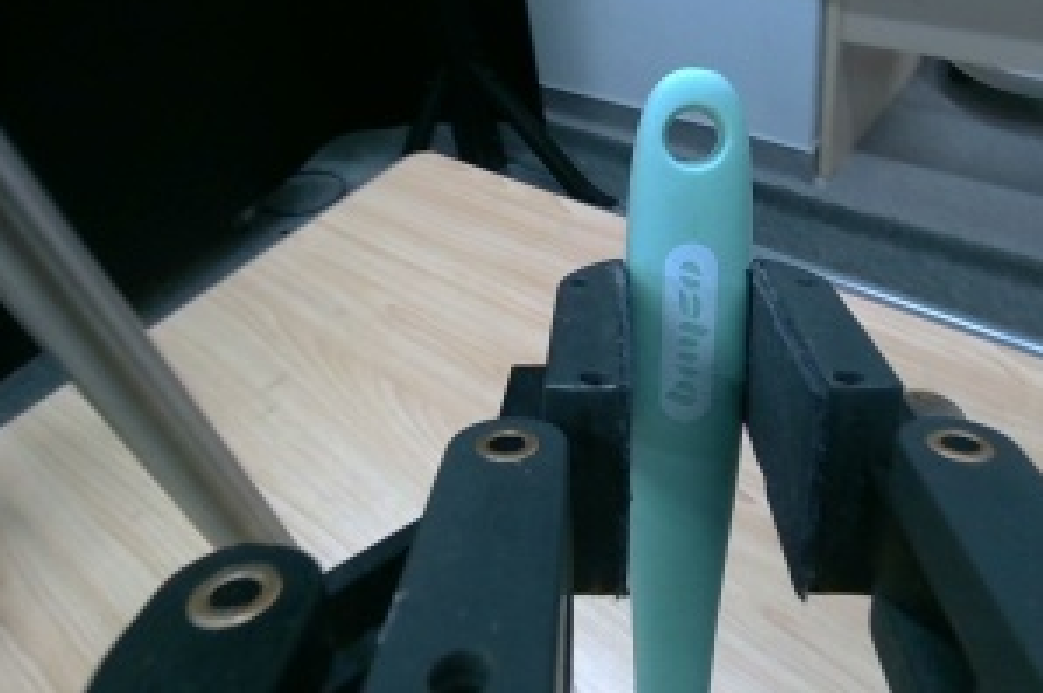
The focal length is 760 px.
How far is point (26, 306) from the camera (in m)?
0.155
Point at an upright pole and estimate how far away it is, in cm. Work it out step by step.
Location: (36, 316)
Edge pixels: (10, 314), (89, 256)
Size in the image = √((89 - 10)² + (314 - 256)²) = 98 px
Physical size ≈ 1.9 cm
Distance = focal length × physical size / size in the image = 760 × 1.9 / 98 = 14.7 cm
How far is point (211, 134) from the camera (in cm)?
160.5
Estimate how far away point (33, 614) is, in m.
0.431
